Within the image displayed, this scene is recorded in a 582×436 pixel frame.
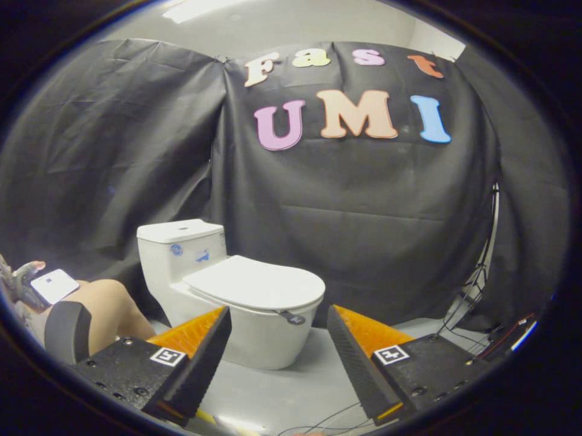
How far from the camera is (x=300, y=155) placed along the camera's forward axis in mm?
893

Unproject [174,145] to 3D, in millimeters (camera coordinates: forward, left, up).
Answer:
(891, 655, 483)

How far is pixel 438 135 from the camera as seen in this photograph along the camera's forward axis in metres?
0.641

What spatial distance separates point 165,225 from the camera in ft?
2.354

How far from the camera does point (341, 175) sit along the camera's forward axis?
2.732ft

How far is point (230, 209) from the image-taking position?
41.17 inches

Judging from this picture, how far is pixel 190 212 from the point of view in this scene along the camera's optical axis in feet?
3.214

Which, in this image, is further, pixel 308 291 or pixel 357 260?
pixel 357 260

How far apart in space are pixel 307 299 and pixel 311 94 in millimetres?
1082

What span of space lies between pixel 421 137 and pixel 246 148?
91.1cm

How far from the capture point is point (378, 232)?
787 mm

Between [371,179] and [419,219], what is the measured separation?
0.294m

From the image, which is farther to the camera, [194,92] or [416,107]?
[194,92]

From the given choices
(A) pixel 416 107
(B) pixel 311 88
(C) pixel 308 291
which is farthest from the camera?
(B) pixel 311 88

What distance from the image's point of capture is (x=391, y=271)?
2.528ft

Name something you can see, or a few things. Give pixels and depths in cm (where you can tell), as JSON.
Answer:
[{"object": "grey floor", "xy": [286, 387]}, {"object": "black cloth wall", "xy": [364, 230], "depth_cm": 80.9}, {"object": "phone", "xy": [54, 286]}, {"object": "toilet lid", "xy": [256, 283], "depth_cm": 55.4}, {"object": "person", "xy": [98, 309]}]

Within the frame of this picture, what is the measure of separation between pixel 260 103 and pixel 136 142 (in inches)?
30.19

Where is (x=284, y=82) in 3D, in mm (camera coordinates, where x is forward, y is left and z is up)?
(893, 34, 944)
